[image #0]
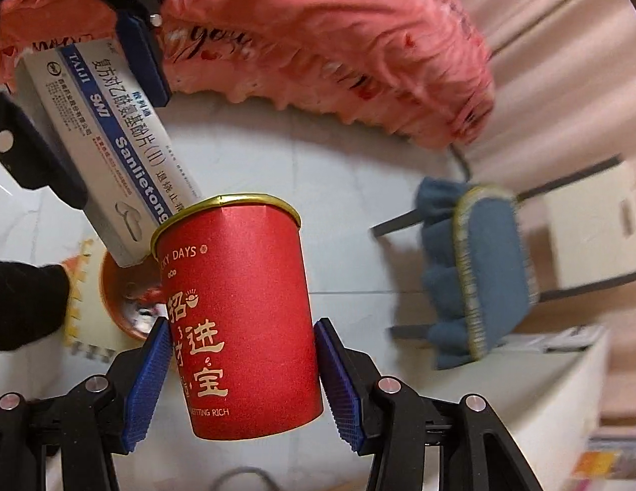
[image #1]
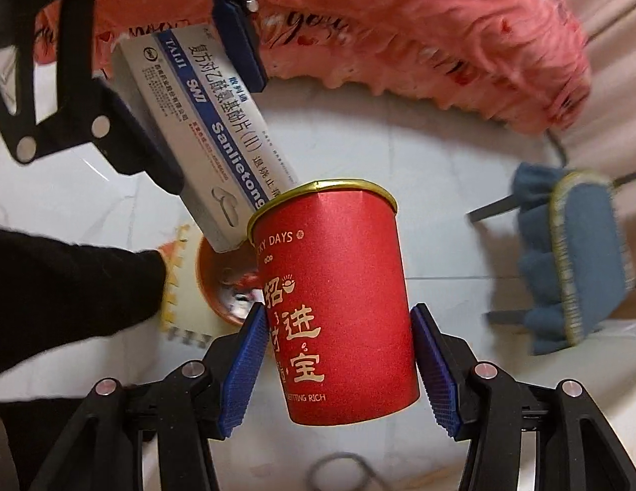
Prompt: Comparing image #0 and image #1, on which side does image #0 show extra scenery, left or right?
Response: Right.

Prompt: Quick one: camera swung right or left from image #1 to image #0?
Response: Right.

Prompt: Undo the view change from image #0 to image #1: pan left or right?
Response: Right.

